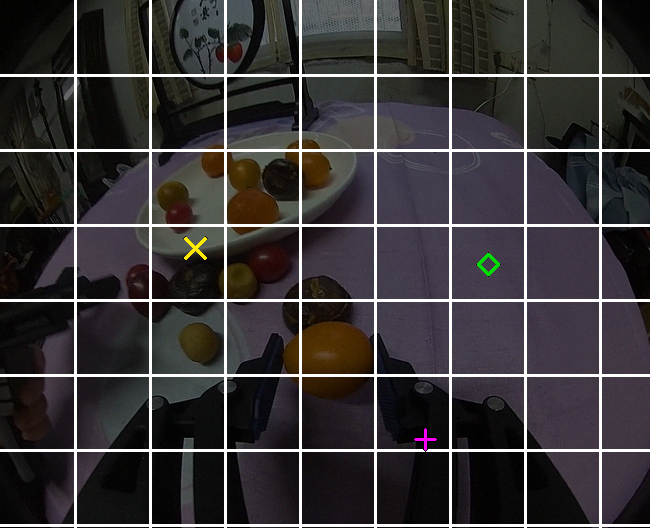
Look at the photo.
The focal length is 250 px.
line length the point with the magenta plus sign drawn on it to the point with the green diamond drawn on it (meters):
0.158
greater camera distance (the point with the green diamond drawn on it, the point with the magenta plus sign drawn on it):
point with the green diamond drawn on it
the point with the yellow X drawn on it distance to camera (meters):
0.162
